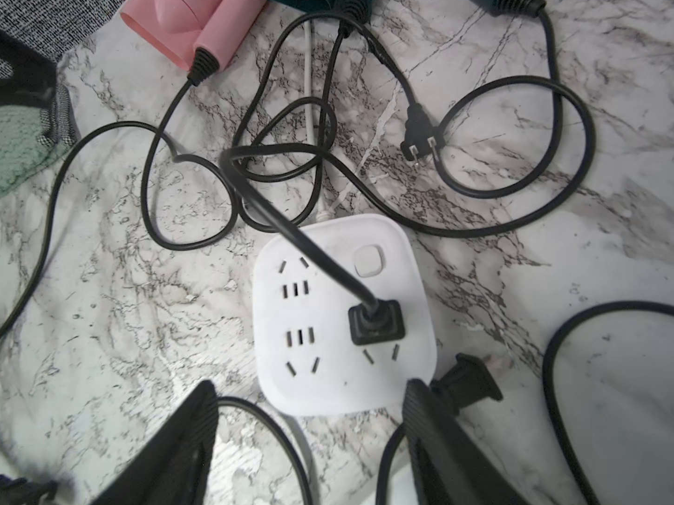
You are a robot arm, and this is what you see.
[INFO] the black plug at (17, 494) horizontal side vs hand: left
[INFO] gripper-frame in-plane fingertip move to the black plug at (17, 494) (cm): left by 18.1, down by 13.6
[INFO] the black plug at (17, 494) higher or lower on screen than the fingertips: lower
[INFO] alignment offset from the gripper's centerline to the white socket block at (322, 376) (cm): right by 0.4, down by 5.2
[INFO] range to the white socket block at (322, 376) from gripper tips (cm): 7.3
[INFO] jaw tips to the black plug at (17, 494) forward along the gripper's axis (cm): 3.8
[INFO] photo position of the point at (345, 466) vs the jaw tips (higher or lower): lower
